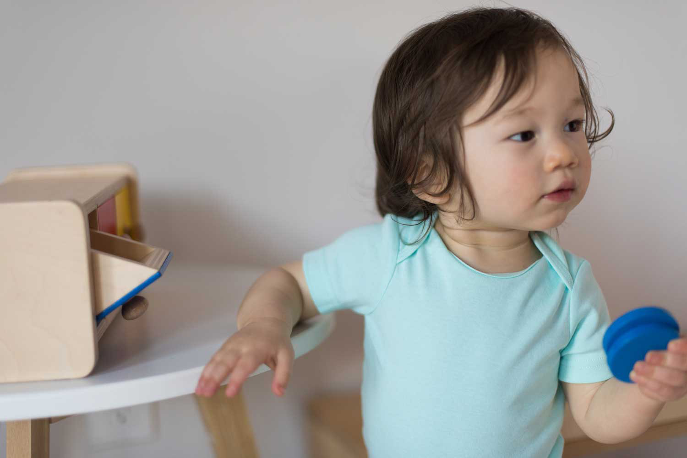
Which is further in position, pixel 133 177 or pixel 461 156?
pixel 133 177

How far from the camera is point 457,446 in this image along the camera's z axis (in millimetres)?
659

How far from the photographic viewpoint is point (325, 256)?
74cm

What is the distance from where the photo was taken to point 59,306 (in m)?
0.56

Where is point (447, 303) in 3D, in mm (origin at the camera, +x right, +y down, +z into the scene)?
(107, 76, 669)

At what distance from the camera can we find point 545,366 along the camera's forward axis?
2.18 ft

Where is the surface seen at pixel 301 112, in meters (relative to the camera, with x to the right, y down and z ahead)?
(-0.06, -0.17, 0.97)

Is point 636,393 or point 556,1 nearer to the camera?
point 636,393

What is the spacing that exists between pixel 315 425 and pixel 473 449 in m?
0.45

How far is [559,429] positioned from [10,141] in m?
0.77

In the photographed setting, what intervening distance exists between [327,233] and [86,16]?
461mm

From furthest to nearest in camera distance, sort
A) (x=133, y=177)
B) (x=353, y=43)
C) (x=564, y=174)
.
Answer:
1. (x=353, y=43)
2. (x=133, y=177)
3. (x=564, y=174)

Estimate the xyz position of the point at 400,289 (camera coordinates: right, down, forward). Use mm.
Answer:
(60, 64, 686)

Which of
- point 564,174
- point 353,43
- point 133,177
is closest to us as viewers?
point 564,174

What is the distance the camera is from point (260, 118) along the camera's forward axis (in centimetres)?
96

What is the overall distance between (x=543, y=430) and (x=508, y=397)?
0.07 meters

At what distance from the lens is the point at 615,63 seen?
3.57 feet

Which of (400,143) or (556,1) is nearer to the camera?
(400,143)

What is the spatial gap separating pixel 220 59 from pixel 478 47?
435mm

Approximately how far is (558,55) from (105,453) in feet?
2.79

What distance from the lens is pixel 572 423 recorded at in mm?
1015

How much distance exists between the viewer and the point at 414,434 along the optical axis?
67cm

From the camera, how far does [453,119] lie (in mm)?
621
